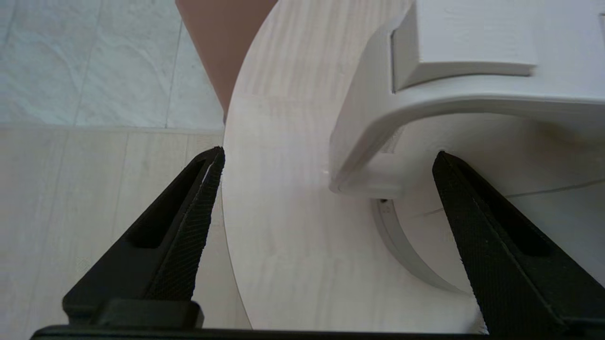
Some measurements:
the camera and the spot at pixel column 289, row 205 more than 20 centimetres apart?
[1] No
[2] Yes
[2] Yes
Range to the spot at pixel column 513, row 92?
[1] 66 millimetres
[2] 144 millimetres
[1] 66 millimetres
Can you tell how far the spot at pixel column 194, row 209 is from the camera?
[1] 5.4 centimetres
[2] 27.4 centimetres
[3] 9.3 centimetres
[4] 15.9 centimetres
[3] 9.3 centimetres
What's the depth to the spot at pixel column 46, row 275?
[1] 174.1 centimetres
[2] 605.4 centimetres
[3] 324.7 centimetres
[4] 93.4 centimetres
[4] 93.4 centimetres
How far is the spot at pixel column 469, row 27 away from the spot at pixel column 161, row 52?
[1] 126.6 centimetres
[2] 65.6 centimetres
[1] 126.6 centimetres
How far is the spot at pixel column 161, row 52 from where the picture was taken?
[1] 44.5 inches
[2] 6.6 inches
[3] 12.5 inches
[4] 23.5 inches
[1] 44.5 inches
